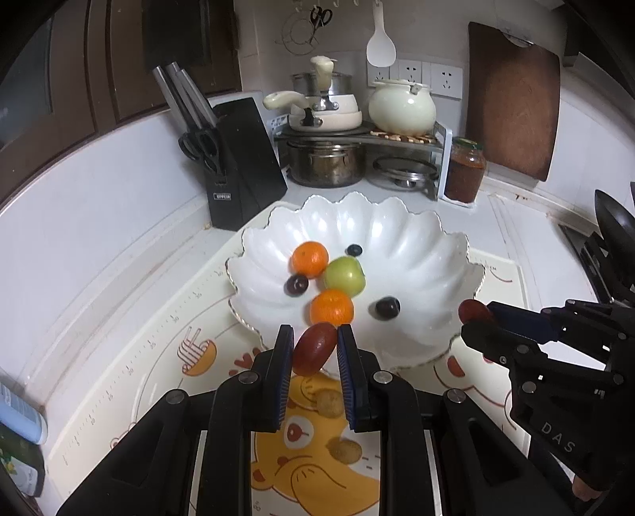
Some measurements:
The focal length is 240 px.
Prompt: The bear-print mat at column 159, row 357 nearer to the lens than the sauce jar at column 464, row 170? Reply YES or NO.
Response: YES

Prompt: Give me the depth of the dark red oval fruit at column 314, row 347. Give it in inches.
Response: Its depth is about 4.4 inches.

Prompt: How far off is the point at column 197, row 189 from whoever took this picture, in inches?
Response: I'd estimate 17.0 inches.

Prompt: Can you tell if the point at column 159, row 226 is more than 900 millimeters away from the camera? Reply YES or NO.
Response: NO

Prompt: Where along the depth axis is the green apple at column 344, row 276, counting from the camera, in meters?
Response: That's 0.264 meters.

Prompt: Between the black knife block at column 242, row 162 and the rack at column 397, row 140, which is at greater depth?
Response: The rack is further away.

